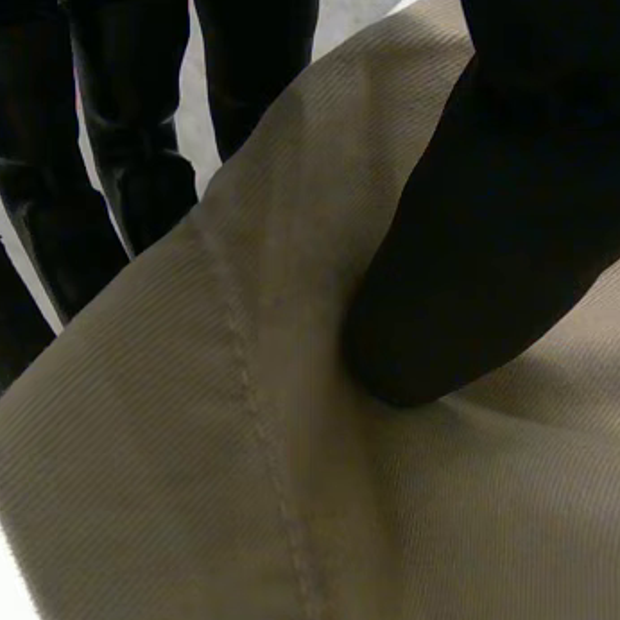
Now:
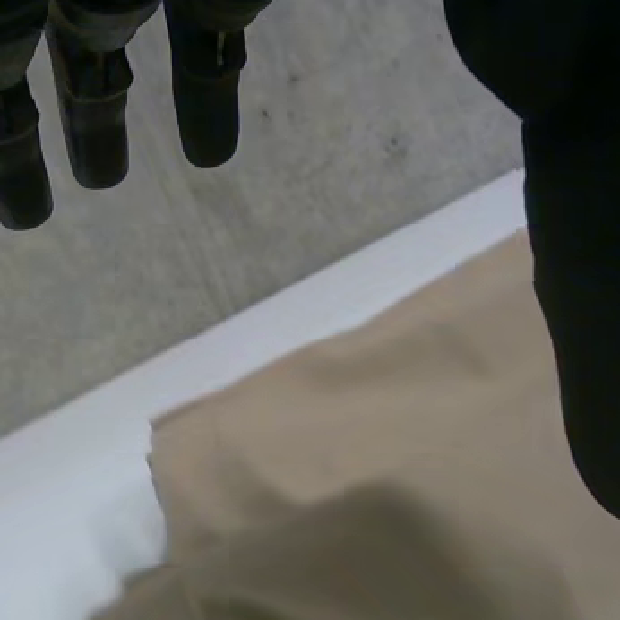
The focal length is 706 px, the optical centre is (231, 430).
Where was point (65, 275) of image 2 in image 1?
out of view
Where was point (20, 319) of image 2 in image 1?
out of view
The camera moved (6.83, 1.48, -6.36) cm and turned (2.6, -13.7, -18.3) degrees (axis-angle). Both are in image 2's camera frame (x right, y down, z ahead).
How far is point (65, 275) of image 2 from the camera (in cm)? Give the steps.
In image 1: out of view, so can't triangulate
Depth ≈ 59.6 cm
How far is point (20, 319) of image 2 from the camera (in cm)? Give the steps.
In image 1: out of view, so can't triangulate
Depth ≈ 59.4 cm
